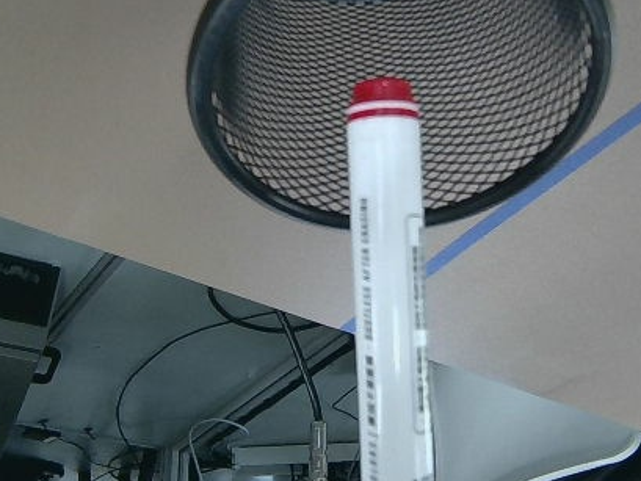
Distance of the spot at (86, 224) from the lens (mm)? It's about 334 millimetres away.
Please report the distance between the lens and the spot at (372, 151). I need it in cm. Looks like 12.8 centimetres.
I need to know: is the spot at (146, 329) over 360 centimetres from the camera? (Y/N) N.
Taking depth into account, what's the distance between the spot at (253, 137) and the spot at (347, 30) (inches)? Around 2.8 inches.
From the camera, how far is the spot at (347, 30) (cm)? It's roughly 23.5 centimetres from the lens.
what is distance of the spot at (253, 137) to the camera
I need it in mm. The spot at (253, 137) sits about 182 millimetres away.
